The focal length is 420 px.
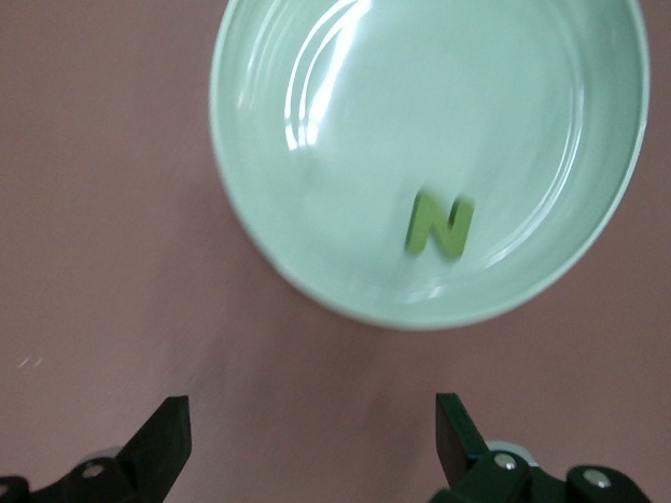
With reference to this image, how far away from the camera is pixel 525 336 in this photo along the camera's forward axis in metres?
0.236

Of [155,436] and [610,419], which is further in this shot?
[610,419]

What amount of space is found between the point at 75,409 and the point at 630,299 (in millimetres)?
316

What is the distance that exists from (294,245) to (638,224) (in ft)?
0.629

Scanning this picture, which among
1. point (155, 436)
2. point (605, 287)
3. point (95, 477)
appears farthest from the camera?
point (605, 287)

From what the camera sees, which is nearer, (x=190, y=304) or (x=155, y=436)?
(x=155, y=436)

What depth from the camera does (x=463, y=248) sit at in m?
0.215

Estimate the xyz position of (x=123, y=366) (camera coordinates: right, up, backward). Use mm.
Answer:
(-113, -61, -222)

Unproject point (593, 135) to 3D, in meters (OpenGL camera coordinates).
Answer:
(0.129, 0.058, -0.204)

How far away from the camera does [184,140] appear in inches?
7.98

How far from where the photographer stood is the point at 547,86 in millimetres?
207

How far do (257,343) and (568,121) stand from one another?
0.198m

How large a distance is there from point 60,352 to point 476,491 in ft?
0.710

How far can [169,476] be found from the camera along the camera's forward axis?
0.426 feet

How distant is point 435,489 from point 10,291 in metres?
0.261

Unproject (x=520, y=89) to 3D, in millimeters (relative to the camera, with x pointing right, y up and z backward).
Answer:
(93, 81, -207)

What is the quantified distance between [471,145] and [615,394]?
177 millimetres

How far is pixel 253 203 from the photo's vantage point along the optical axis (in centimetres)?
18.9

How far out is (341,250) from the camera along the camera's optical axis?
20.8 cm

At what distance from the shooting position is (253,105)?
19.2cm

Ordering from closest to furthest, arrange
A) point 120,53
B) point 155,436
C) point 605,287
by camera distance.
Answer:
point 155,436, point 120,53, point 605,287

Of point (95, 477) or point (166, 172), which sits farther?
point (166, 172)

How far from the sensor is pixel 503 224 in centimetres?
21.7
